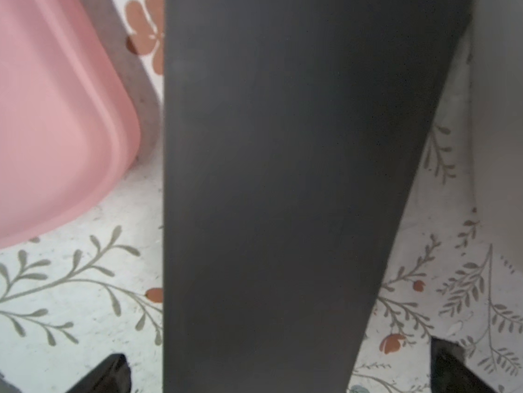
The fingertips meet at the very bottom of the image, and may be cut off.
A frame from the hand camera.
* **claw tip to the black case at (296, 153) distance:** 6.3 centimetres.
